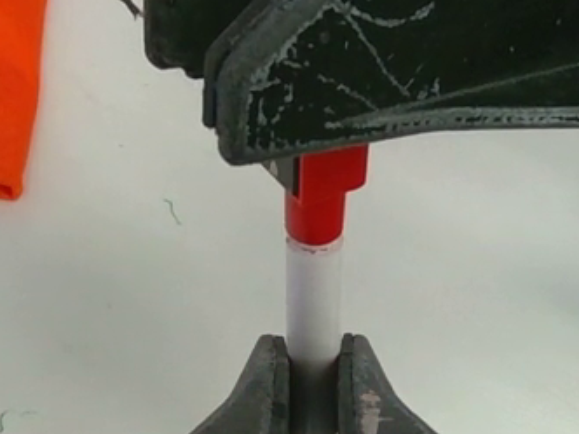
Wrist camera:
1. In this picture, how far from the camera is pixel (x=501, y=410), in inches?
15.5 inches
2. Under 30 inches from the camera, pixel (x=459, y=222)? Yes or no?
Yes
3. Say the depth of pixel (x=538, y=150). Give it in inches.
18.8 inches
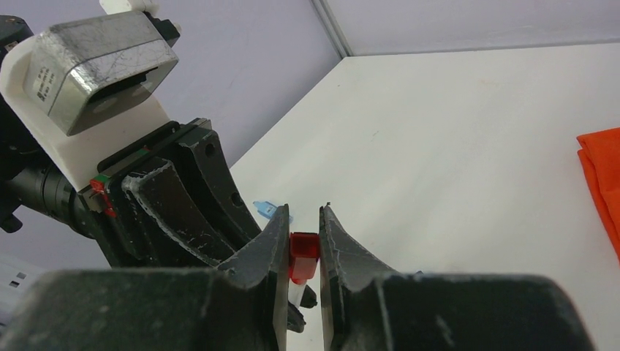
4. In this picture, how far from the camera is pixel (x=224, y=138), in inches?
31.4 inches
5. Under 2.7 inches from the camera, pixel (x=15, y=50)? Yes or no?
No
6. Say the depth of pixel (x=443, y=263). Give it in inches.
13.5 inches
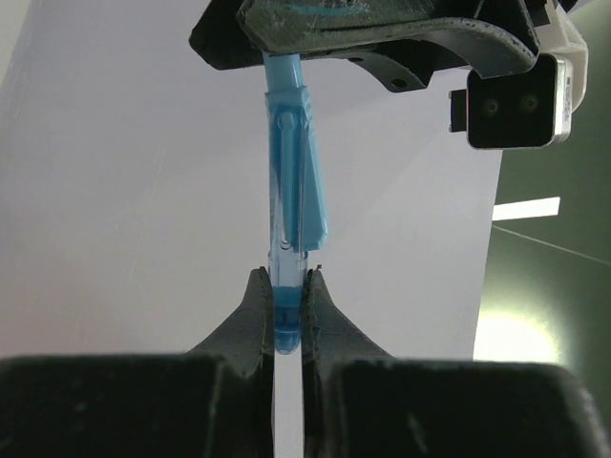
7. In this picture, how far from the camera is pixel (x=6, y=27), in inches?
21.2 inches
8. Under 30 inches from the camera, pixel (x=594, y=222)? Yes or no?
No
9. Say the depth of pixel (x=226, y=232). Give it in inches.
27.3 inches
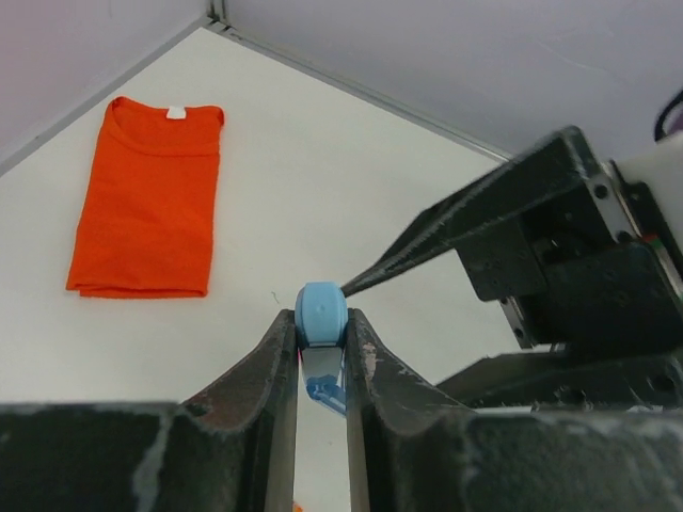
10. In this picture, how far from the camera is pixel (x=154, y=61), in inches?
28.6 inches
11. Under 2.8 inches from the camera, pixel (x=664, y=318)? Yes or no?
No
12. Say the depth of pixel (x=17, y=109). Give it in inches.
23.0 inches
